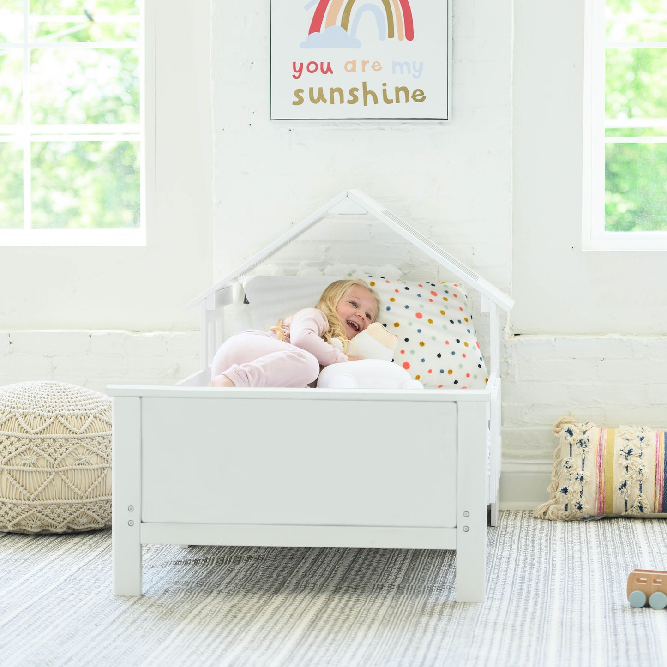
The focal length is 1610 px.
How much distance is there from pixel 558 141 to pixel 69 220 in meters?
1.90

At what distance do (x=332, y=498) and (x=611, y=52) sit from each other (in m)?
2.71

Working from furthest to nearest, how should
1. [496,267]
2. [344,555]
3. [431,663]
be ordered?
1. [496,267]
2. [344,555]
3. [431,663]

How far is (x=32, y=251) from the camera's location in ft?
19.5

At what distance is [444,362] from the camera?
487 centimetres

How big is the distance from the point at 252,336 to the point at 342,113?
1292 mm

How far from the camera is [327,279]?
200 inches

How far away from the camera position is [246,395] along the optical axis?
3494mm

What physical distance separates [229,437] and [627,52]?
8.96 feet

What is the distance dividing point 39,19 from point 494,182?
74.9 inches

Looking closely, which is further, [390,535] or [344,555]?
[344,555]

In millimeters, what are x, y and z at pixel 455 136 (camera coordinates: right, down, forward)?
(408, -659, 5387)

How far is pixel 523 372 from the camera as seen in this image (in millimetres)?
5488

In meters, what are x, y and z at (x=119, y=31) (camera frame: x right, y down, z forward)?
(-0.80, -1.13, 6.00)

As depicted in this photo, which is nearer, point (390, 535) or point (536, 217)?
point (390, 535)

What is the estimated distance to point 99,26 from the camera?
6.02m

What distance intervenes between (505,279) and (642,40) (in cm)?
100

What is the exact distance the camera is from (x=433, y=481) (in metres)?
3.45

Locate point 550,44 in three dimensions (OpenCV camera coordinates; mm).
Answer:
(736, -979, 5449)

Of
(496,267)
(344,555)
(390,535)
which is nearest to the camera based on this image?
(390,535)

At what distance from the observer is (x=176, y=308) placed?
5.90 m

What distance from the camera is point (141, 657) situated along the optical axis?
297 centimetres
